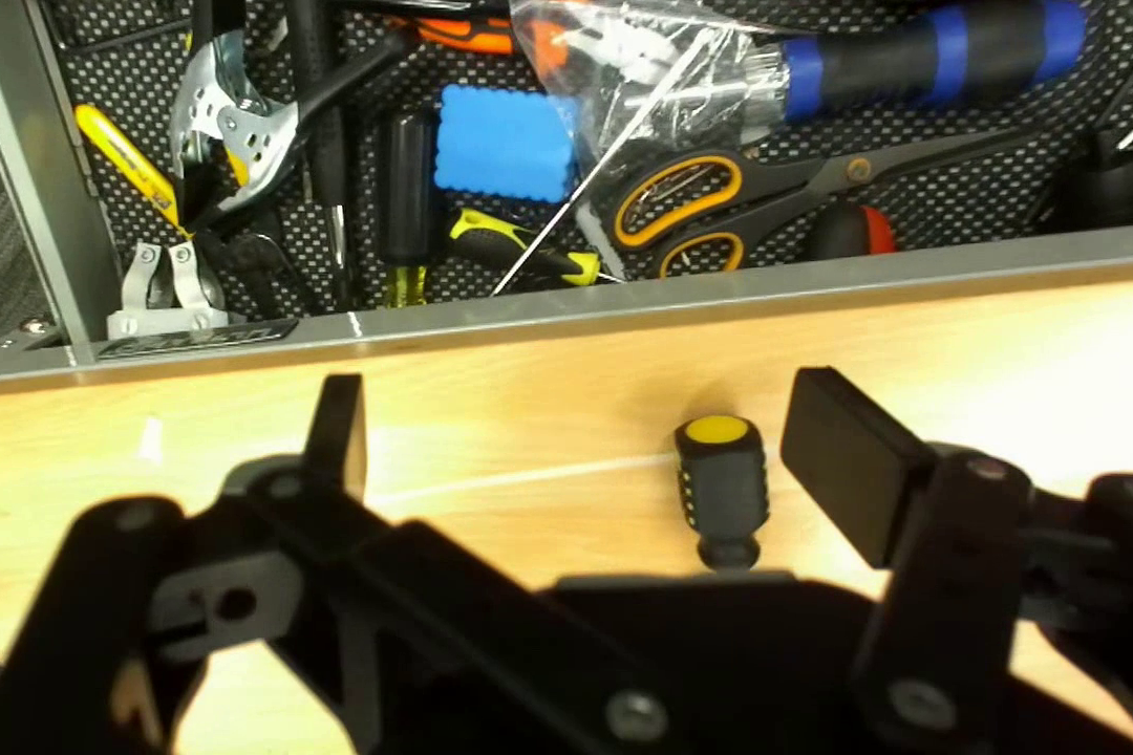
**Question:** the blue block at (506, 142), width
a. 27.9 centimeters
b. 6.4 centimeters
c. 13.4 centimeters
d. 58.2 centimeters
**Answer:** b. 6.4 centimeters

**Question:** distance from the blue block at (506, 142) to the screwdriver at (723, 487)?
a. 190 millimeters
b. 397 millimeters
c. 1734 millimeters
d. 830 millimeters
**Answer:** a. 190 millimeters

